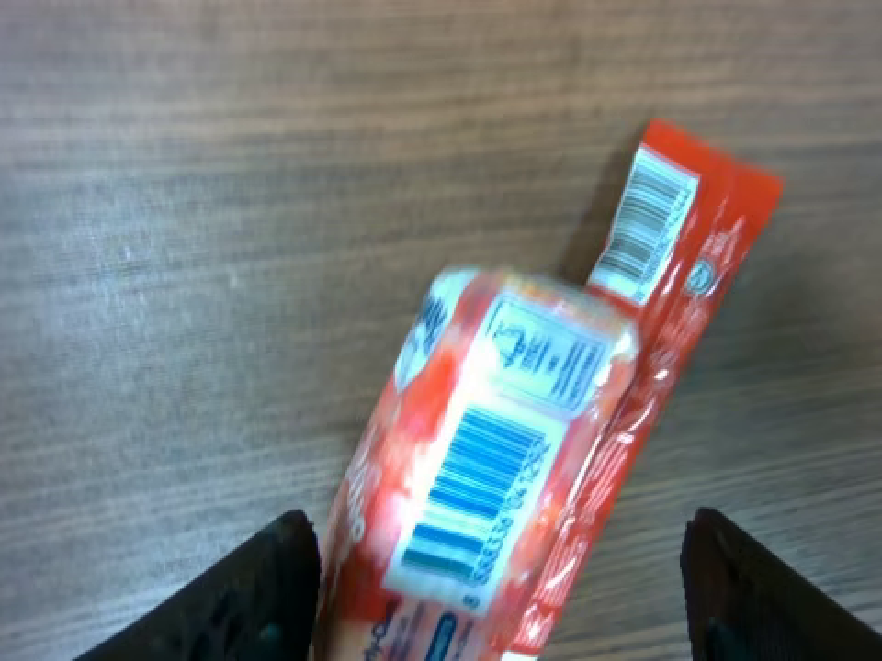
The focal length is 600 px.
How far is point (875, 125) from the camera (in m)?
0.149
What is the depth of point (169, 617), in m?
0.061
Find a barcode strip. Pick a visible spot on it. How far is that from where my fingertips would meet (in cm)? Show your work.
Where the fingertips would meet: pixel (499, 542), depth ≈ 9.5 cm
Barcode strip: pixel (660, 184), depth ≈ 13.2 cm
Ahead = object depth − fingertip depth = 13.2 − 9.5 = 3.7 cm
Right of the fingertips ≈ 3.5 cm
Down from the fingertips ≈ -6.6 cm
Straight-line distance = √(ahead² + right² + down²) = √(3.7² + 3.5² + (-6.6)²) = 8.3 cm
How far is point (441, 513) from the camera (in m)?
0.082
